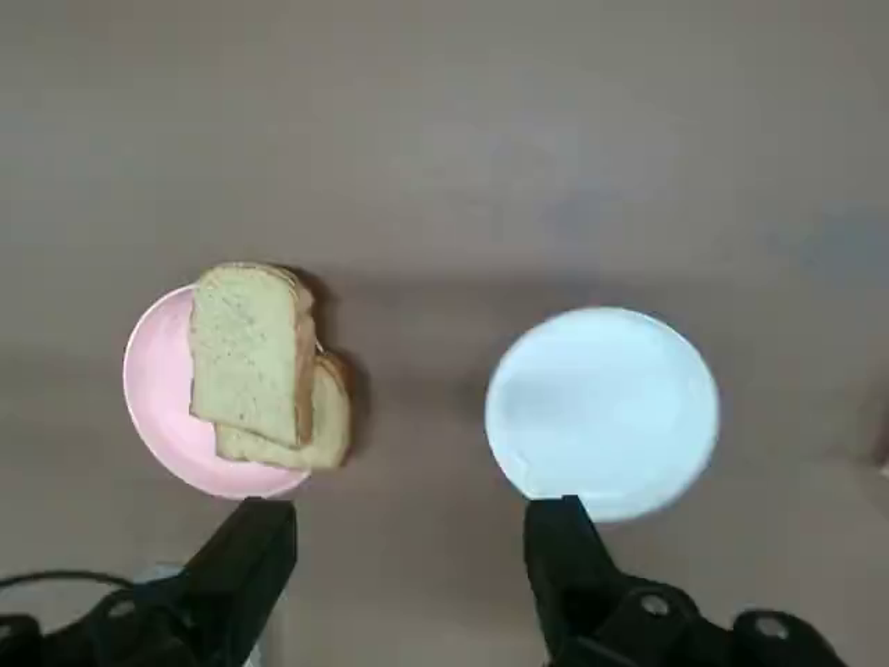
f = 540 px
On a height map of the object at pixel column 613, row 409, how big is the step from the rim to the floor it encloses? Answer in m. ~0.015 m.
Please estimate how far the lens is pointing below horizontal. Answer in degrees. ~76 degrees.
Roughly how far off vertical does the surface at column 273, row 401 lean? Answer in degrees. ~82 degrees.
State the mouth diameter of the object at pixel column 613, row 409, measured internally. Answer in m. ~0.174 m.
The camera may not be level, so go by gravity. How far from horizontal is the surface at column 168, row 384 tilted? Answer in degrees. ~23 degrees.
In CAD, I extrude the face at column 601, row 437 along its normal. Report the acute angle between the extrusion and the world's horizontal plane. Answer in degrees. ~89 degrees.
